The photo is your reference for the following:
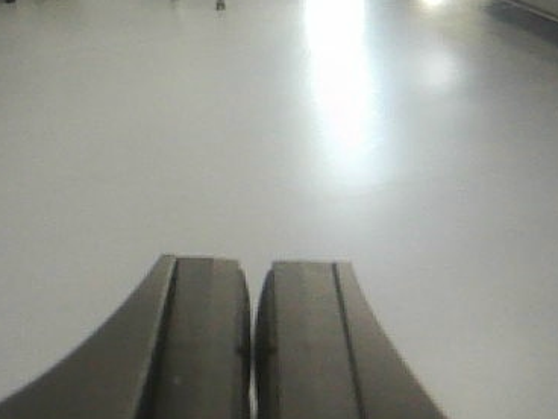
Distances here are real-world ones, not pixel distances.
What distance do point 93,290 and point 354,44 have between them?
1.753 m

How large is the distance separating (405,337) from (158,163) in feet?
3.330

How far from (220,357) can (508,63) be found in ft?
9.268

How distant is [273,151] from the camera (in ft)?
7.401

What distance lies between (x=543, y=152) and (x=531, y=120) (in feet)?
0.706

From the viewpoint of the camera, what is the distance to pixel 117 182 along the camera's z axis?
213.8cm

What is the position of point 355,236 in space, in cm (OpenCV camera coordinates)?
(18.5, 6.2, 183.3)

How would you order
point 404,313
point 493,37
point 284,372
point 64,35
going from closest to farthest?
point 284,372
point 404,313
point 493,37
point 64,35

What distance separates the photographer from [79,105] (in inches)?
104.99

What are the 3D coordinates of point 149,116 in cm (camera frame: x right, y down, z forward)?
(-44.6, -32.2, 253.8)

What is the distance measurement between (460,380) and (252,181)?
0.874 metres

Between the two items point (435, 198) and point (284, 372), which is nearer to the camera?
point (284, 372)

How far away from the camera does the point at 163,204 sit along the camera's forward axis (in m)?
2.017

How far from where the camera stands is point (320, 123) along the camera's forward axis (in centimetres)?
240.0

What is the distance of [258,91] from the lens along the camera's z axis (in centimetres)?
267.2

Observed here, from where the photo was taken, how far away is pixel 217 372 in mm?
95

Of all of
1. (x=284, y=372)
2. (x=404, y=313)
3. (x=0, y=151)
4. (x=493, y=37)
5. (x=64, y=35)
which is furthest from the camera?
(x=64, y=35)

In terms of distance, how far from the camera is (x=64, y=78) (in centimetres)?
294.2

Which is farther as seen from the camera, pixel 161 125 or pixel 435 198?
pixel 161 125

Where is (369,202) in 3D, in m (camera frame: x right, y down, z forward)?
(0.235, -0.020, 1.966)

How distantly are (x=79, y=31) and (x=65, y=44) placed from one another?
0.610 feet

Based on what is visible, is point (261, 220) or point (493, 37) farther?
point (493, 37)

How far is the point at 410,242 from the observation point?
1.795 m
